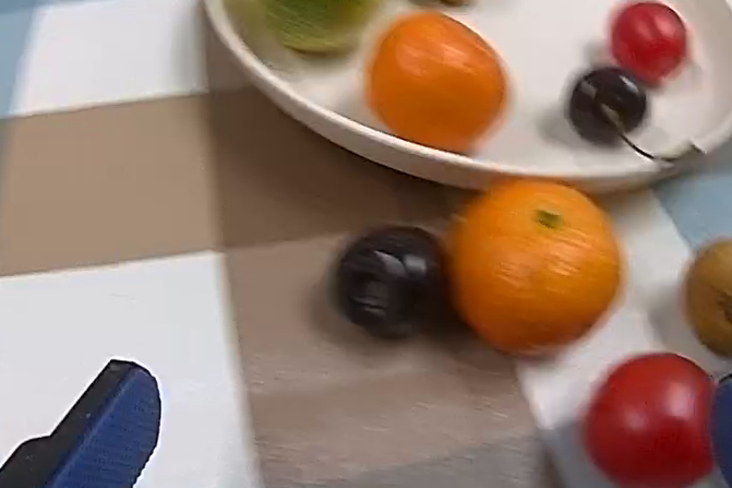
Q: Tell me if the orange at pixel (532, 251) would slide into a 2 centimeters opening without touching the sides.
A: No
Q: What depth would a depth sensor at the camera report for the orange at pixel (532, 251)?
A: Roughly 14.0 centimeters
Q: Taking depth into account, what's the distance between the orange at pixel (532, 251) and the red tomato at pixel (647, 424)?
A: Roughly 4.3 centimeters
